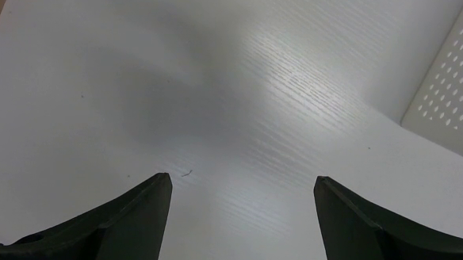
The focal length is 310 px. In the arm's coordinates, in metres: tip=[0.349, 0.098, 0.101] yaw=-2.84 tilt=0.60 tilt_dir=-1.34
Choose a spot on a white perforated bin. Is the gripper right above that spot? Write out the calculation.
White perforated bin: pixel (456, 93)
Where the gripper would land: (234, 129)
Gap right in the image ≈ 0.157 m
Gap up in the image ≈ 0.035 m
Image right, in the arm's axes = (cos(yaw), sin(yaw)) = (cos(-2.84), sin(-2.84)) = (-0.955, -0.297)
Image up, in the arm's axes = (-sin(yaw), cos(yaw)) = (0.297, -0.955)
Move = gap right * image right + gap up * image up = 0.157 * (-0.955, -0.297) + 0.035 * (0.297, -0.955) = (-0.140, -0.080) m
New position = tip + move = (0.349, 0.098) + (-0.140, -0.080) = (0.209, 0.018) m
Length of the move = sqrt((-0.140)^2 + (-0.080)^2) = 0.161 m
Lined up (within 0.02 m)? 0.161 >= 0.02, so no
